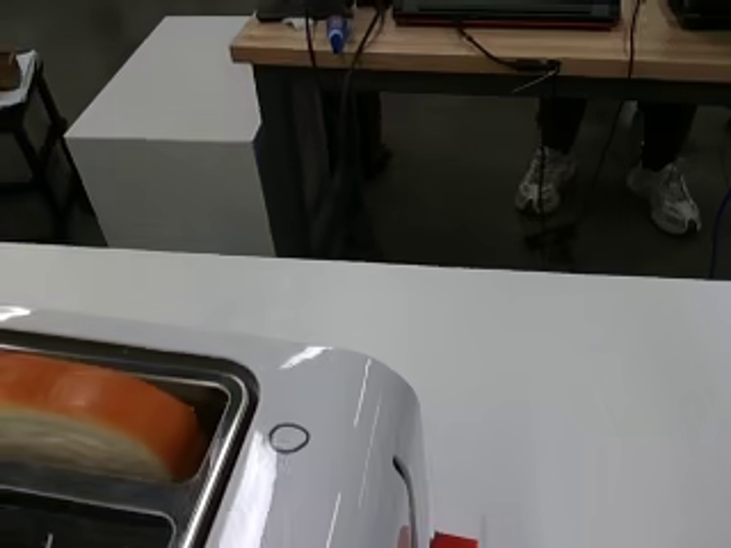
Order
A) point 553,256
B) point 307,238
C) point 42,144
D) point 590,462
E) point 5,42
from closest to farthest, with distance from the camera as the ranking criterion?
point 590,462 < point 307,238 < point 553,256 < point 42,144 < point 5,42

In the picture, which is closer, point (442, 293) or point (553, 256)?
point (442, 293)

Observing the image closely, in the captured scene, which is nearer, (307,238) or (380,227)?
(307,238)

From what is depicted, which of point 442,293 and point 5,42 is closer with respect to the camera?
point 442,293

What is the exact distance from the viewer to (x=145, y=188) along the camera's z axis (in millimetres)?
1420

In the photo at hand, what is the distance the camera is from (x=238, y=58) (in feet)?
3.801

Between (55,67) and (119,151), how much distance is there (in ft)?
4.798

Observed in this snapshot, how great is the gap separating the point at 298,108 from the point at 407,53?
0.294m

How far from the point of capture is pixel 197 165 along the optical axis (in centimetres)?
136.8

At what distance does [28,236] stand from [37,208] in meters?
0.110

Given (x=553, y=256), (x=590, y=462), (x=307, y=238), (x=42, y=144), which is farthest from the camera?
(x=42, y=144)

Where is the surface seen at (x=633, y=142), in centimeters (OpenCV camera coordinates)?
(80.6, -40.1, 212.5)

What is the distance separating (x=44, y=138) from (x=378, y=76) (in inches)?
55.10

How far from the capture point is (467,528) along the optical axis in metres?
0.438

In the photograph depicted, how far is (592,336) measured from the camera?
54.2cm

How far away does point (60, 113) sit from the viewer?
92.06 inches

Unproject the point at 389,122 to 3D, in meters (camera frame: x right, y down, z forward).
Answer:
(0.068, -0.501, 2.281)

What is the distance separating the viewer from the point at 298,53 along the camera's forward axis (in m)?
1.125

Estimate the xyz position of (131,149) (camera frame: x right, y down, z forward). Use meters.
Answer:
(-0.461, -0.243, 1.357)

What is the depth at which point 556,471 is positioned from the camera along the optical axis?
1.521 feet

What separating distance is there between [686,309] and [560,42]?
2.071 ft

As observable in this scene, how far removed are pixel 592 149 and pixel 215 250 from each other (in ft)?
4.015

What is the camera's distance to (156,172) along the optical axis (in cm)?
139.0
